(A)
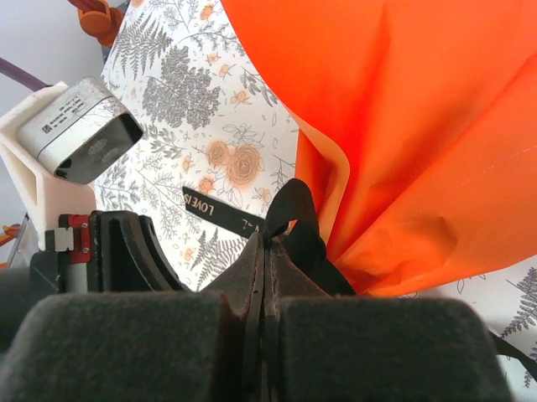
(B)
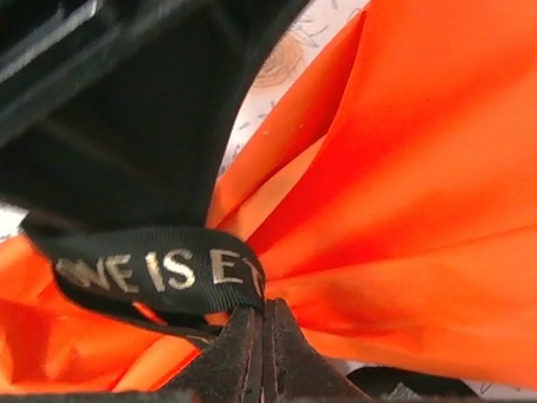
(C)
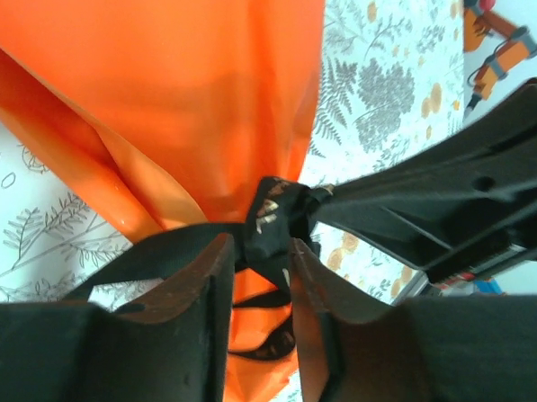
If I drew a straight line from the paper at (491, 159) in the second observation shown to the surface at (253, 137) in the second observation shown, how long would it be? approx 4.0in
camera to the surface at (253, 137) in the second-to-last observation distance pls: The depth is 9.5in.
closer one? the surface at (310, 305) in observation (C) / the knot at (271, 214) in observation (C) Looks like the surface at (310, 305) in observation (C).
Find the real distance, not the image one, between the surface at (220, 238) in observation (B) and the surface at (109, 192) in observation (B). Roughly 1.2in.
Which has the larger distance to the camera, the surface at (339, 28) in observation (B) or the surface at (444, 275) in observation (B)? My answer is the surface at (339, 28) in observation (B).
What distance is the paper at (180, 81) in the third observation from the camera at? About 7.4in from the camera.
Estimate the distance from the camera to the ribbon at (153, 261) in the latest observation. Approximately 6.9in.
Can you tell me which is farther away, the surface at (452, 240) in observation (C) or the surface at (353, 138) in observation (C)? I think the surface at (353, 138) in observation (C).
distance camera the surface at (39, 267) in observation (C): The camera is 7.4in from the surface at (39, 267) in observation (C).
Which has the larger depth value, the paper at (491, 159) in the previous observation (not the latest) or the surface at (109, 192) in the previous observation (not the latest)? It would be the paper at (491, 159) in the previous observation (not the latest).
